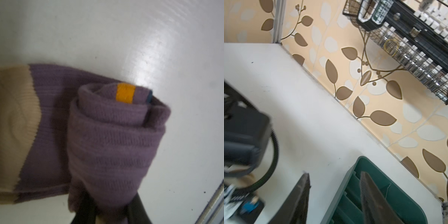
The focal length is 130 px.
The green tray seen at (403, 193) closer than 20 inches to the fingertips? Yep.
